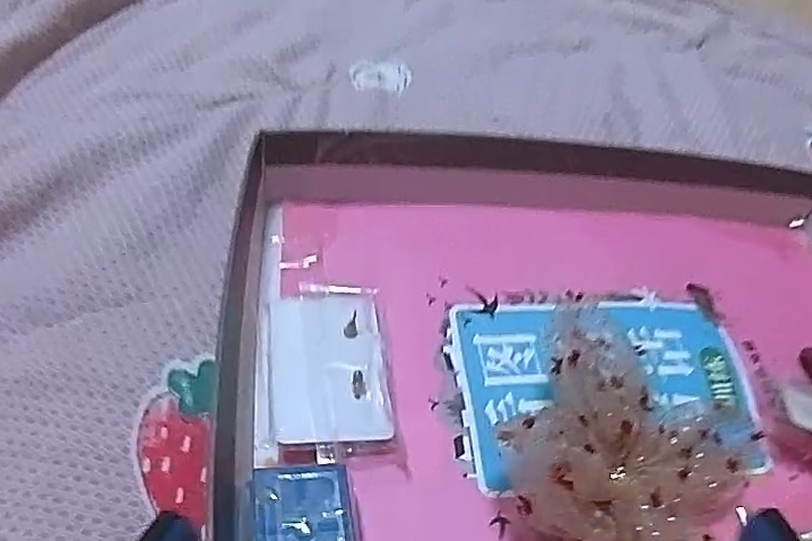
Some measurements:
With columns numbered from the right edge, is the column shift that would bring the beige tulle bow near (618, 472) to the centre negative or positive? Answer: positive
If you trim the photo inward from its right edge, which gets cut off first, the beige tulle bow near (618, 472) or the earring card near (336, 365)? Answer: the beige tulle bow
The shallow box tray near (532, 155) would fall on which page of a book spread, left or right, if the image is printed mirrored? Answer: left
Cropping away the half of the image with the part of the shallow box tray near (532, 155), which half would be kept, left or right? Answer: left
